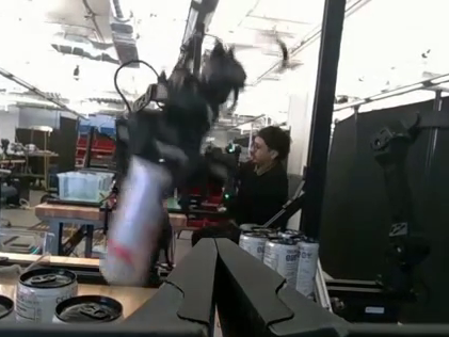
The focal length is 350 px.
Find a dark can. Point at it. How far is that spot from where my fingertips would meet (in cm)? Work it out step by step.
Where the fingertips would meet: pixel (219, 255), depth ≈ 11.0 cm
Dark can: pixel (83, 308), depth ≈ 29.0 cm
Ahead = object depth - fingertip depth = 29.0 - 11.0 = 18.0 cm
Right of the fingertips ≈ -9.7 cm
Down from the fingertips ≈ 7.7 cm
Straight-line distance = sqrt(ahead^2 + right^2 + down^2) = sqrt(18.0^2 + (-9.7)^2 + 7.7^2) = 21.8 cm
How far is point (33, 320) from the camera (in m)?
0.316
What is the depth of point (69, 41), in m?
4.533
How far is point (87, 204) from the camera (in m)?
2.065
